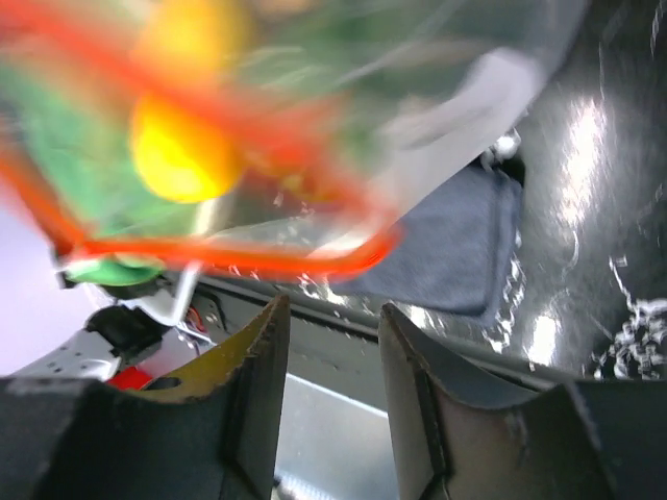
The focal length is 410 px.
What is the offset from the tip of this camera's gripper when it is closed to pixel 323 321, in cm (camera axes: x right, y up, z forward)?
(-1.6, -6.3, 35.5)

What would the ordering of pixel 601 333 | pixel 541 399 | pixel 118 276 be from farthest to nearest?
1. pixel 118 276
2. pixel 601 333
3. pixel 541 399

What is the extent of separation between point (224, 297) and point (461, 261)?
0.372 metres

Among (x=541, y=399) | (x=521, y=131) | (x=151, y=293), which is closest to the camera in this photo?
(x=541, y=399)

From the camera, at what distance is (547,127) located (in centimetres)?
27.0

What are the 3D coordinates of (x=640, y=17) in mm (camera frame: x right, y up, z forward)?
(165, 130, 221)

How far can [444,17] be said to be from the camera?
25.5 centimetres

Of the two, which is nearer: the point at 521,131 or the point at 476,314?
the point at 521,131

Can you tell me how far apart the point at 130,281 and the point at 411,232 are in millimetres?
293

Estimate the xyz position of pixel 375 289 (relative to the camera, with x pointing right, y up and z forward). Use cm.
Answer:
(3.7, -3.4, 39.7)

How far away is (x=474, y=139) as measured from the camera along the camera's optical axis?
0.287 metres

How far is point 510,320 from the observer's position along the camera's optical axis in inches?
14.42

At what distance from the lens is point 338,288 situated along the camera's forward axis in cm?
42.0

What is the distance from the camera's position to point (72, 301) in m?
0.823

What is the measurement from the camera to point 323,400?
60.1cm

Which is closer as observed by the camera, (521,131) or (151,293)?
(521,131)

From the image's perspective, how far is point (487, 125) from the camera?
0.281 metres

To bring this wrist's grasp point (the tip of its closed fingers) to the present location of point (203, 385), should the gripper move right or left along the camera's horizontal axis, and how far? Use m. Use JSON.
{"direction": "left", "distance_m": 0.022}

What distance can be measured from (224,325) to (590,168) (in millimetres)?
527

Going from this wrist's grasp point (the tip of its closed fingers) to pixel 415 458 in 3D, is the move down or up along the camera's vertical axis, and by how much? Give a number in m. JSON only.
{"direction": "down", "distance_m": 0.024}

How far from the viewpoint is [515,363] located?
0.389 m

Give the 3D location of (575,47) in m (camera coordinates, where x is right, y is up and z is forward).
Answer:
(0.142, 0.124, 0.241)

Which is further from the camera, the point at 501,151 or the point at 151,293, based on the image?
the point at 151,293

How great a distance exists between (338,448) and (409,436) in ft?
2.046

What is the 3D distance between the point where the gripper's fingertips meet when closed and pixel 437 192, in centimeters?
18.6

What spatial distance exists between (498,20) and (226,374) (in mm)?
269

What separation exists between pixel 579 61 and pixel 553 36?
0.86 inches
